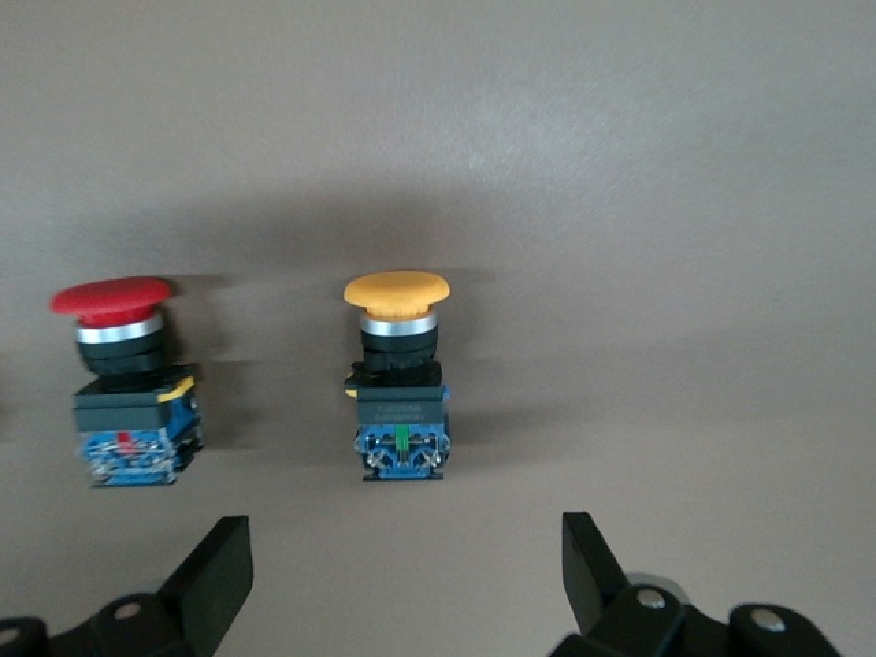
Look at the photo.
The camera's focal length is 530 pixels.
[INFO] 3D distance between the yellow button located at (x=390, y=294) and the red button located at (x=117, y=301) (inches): 4.0
